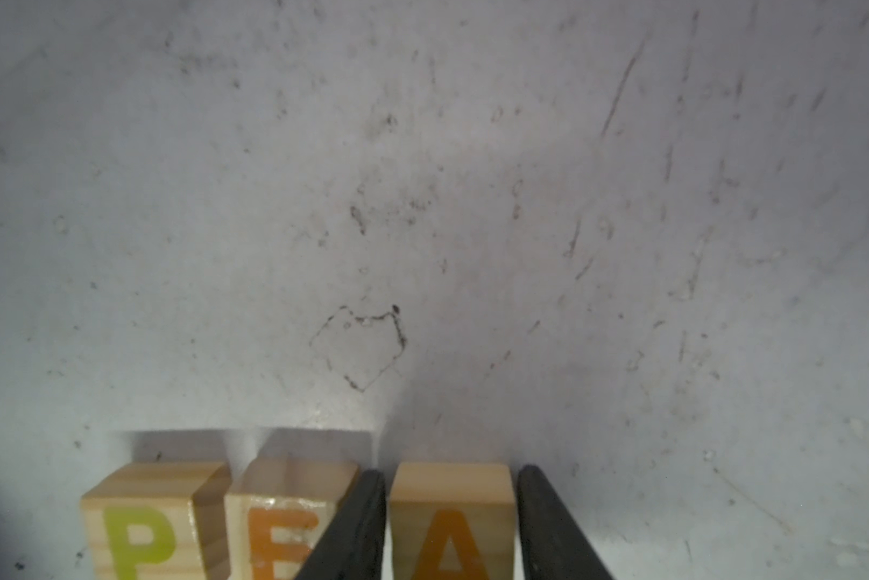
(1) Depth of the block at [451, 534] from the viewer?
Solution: around 85mm
